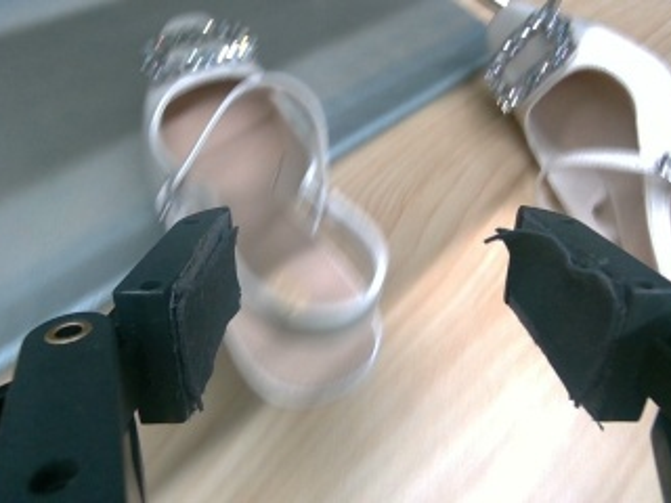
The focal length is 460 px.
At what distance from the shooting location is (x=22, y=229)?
23.2 cm

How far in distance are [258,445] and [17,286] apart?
13.7cm

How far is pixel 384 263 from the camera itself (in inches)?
9.90

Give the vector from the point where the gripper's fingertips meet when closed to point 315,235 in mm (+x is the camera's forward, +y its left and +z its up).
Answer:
(147, 17, 4)

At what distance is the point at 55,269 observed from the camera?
0.223m

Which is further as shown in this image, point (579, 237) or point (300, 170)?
point (300, 170)

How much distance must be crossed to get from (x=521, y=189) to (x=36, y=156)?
0.947ft

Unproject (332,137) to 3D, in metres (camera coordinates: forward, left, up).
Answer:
(0.289, 0.002, 0.072)

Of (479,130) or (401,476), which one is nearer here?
(401,476)

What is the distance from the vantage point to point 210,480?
19.0 cm

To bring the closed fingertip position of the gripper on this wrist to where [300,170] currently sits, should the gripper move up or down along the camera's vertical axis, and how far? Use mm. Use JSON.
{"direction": "up", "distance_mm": 44}

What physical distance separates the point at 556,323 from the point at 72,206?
0.241 meters

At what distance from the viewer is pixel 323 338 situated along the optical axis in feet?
0.740

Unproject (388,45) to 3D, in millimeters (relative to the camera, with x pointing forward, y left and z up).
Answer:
(343, -41, 156)

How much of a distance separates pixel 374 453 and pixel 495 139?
0.219 metres

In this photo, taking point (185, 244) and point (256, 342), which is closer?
point (185, 244)

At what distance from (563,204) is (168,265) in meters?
0.272

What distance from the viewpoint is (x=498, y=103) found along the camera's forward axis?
32.8cm

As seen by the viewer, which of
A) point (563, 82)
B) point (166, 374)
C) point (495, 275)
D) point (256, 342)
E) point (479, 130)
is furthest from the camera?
point (479, 130)

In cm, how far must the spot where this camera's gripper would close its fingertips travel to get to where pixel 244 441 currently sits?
13.4

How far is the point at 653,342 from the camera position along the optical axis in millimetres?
74

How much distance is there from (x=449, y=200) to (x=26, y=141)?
0.248 meters

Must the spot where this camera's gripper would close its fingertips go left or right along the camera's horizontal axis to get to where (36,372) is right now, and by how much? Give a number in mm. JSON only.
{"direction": "left", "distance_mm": 48}

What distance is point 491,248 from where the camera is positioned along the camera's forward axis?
0.869 feet

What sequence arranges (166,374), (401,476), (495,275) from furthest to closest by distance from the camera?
(495,275) > (401,476) > (166,374)

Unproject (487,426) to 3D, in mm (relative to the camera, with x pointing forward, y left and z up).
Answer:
(214, -72, -83)

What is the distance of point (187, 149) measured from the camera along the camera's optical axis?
25.8cm
